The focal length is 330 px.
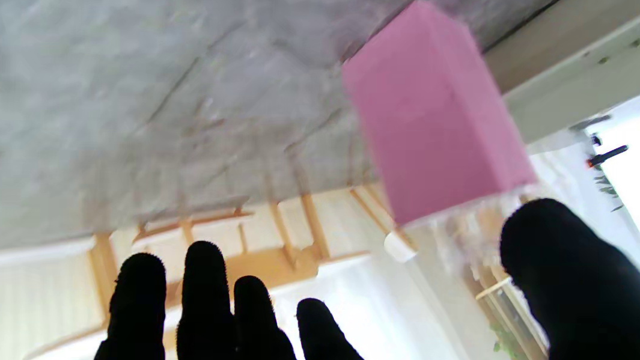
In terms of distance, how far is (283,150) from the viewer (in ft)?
0.997

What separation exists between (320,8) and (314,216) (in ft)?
1.181

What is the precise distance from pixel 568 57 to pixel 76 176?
0.319m

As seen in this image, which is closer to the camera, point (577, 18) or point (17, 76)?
point (17, 76)

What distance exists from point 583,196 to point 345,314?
719 millimetres

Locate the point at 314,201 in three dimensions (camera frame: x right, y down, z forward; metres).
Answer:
(-0.009, 0.034, 0.504)

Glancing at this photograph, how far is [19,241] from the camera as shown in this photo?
31.6cm

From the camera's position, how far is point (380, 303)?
440mm

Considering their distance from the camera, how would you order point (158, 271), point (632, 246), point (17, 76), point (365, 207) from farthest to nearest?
point (632, 246)
point (365, 207)
point (17, 76)
point (158, 271)

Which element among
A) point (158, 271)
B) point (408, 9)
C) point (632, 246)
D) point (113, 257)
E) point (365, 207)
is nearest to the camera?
point (158, 271)

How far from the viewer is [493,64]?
0.229 m

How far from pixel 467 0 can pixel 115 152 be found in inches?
9.08

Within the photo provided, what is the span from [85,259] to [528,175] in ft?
1.417

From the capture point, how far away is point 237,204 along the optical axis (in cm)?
42.9

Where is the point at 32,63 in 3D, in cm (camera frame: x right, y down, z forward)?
(-11.8, -4.8, 12.9)

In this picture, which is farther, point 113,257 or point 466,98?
point 113,257

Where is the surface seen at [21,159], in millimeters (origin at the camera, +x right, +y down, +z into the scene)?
(-180, -13, 186)

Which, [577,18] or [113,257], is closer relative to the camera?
[577,18]

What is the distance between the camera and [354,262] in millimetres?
461

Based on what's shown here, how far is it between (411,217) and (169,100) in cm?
14.6

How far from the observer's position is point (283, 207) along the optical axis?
48.0 cm

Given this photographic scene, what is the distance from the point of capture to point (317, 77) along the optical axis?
0.208m

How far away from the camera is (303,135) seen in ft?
0.933
